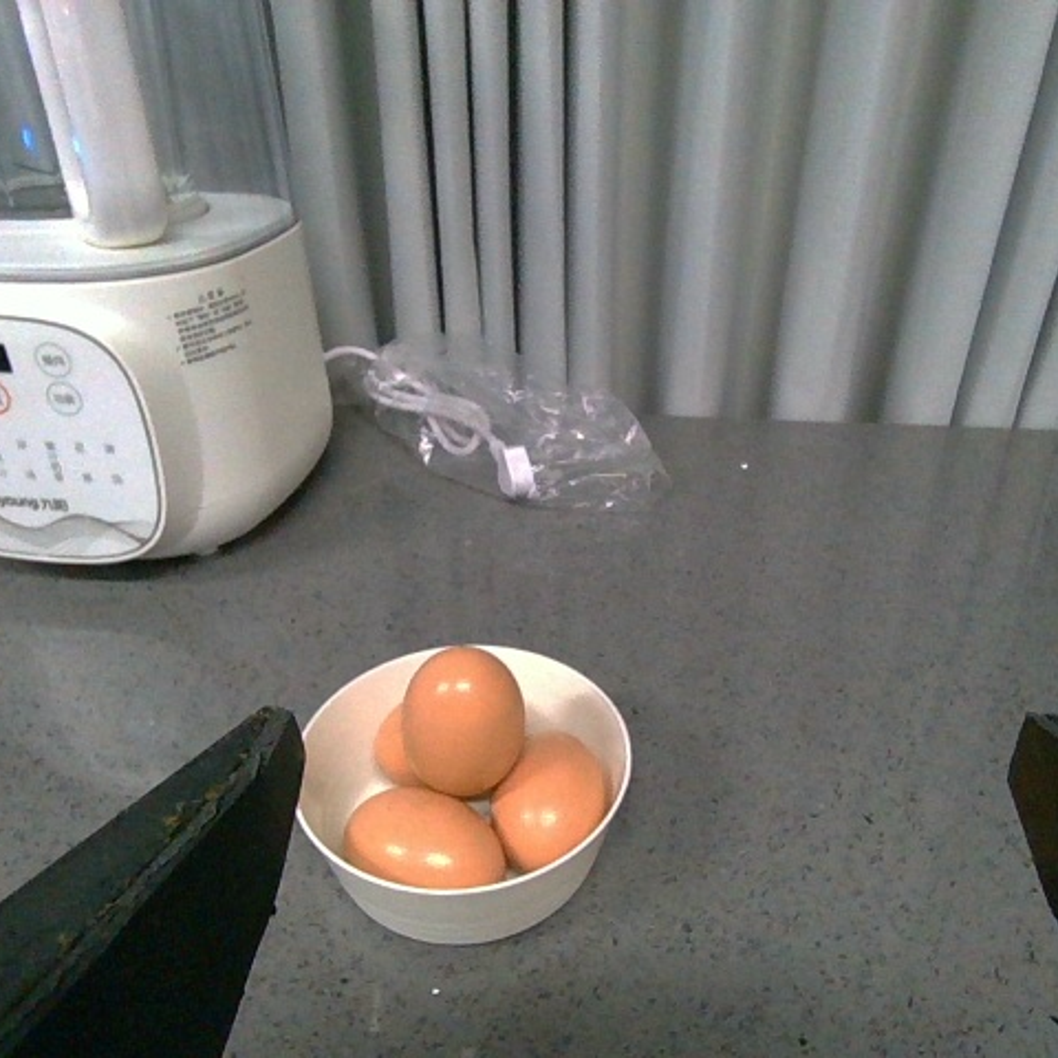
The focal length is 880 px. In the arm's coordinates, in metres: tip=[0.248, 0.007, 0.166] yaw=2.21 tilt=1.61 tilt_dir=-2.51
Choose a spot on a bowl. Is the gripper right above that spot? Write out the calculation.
Bowl: at (461, 904)
Going straight down, the gripper lands: below the picture
Offset right in the picture ≈ -0.046 m
Offset up in the picture ≈ 0.111 m
Picture right, in the arm's axes = (cos(yaw), sin(yaw)) = (cos(2.21), sin(2.21)) = (-0.597, 0.803)
Picture up, in the arm's axes = (-sin(yaw), cos(yaw)) = (-0.803, -0.597)
Move = offset right × picture right + offset up × picture up = -0.046 × (-0.597, 0.803) + 0.111 × (-0.803, -0.597) = (-0.062, -0.103) m
Goal = tip + move = (0.248, 0.007) + (-0.062, -0.103) = (0.186, -0.096) m
Length of the move = √((-0.062)² + (-0.103)²) = 0.120 m
Lined up (within 0.02 m)? 0.120 ≥ 0.02, so no
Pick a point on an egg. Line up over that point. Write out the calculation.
Egg: at (463, 719)
Going straight down, the gripper lands: below the picture
Offset right in the picture ≈ -0.047 m
Offset up in the picture ≈ 0.156 m
Picture right, in the arm's axes = (cos(yaw), sin(yaw)) = (cos(2.21), sin(2.21)) = (-0.597, 0.803)
Picture up, in the arm's axes = (-sin(yaw), cos(yaw)) = (-0.803, -0.597)
Move = offset right × picture right + offset up × picture up = -0.047 × (-0.597, 0.803) + 0.156 × (-0.803, -0.597) = (-0.097, -0.131) m
Goal = tip + move = (0.248, 0.007) + (-0.097, -0.131) = (0.151, -0.124) m
Length of the move = √((-0.097)² + (-0.131)²) = 0.163 m
Lined up before the move (within 0.02 m)? 0.163 ≥ 0.02, so no
